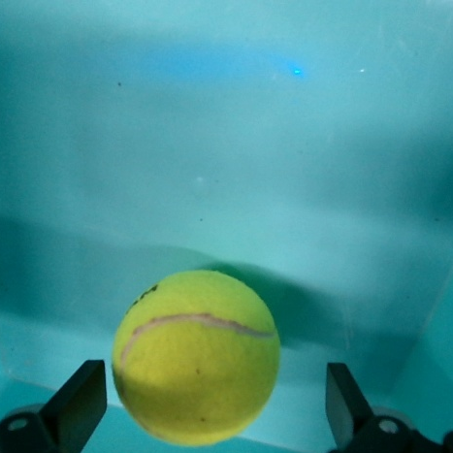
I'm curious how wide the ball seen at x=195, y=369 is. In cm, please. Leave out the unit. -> 6.4
